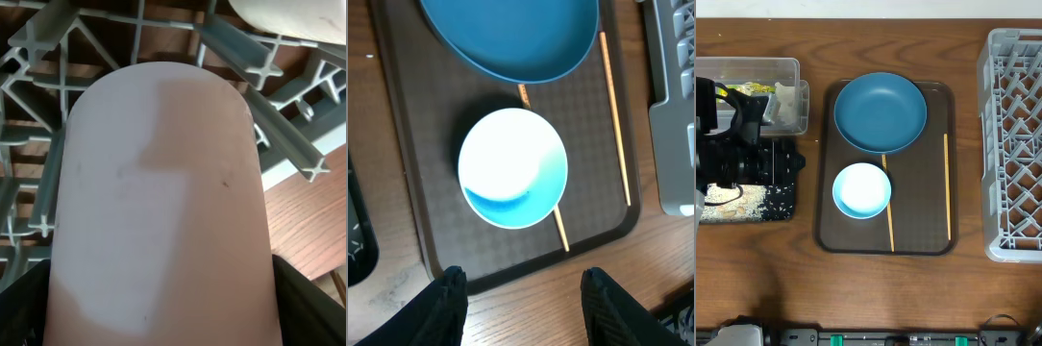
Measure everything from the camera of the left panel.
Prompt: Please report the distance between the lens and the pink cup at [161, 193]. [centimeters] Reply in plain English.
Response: The distance from the camera to the pink cup at [161, 193] is 7.7 cm.

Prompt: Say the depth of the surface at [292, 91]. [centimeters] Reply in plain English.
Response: The surface at [292, 91] lies at roughly 20.1 cm from the camera.

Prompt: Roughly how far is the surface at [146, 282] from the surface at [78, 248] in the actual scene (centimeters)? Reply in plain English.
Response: The surface at [146, 282] and the surface at [78, 248] are 2.0 cm apart.

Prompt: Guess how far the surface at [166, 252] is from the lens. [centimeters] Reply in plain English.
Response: The camera's distance to the surface at [166, 252] comes out to 7.2 cm.

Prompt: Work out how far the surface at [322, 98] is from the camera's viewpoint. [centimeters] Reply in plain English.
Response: From the viewpoint of this photo, the surface at [322, 98] is 21.6 cm away.

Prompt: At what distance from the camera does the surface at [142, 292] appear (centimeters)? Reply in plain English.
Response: Along the camera's viewing axis, the surface at [142, 292] is 6.8 cm out.

